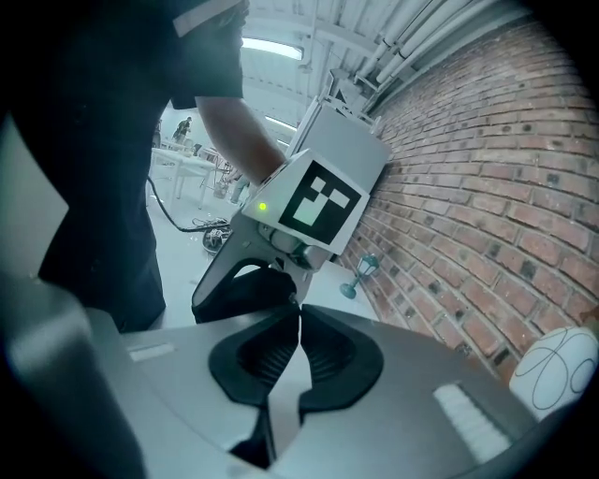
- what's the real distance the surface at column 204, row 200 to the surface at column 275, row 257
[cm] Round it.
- ~314 cm
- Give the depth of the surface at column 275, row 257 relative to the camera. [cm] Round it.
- ~14 cm
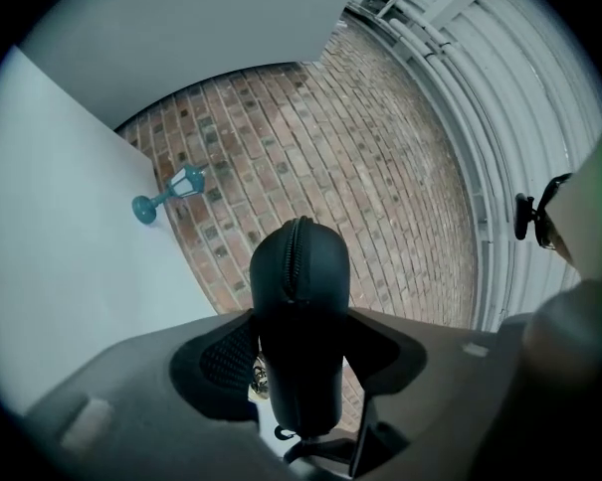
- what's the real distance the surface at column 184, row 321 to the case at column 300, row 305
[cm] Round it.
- ~36 cm
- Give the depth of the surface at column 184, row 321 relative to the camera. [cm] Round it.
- ~27 cm
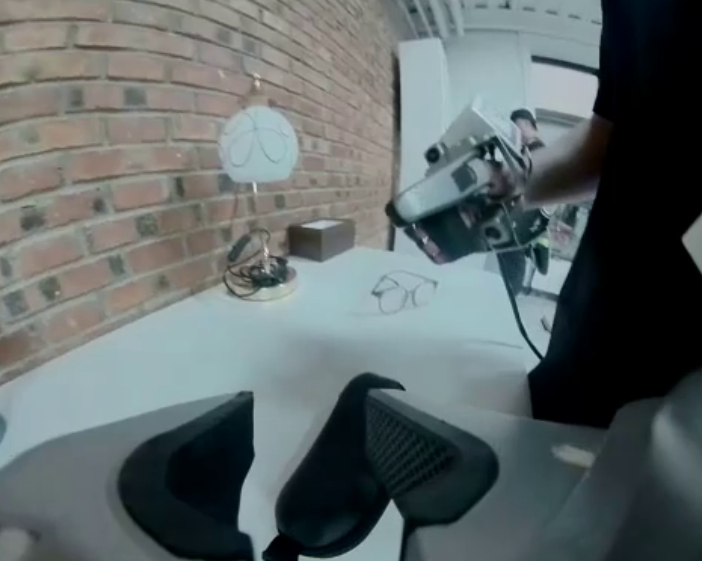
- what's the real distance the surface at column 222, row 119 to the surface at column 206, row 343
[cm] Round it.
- ~47 cm
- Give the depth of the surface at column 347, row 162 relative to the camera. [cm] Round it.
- ~92 cm
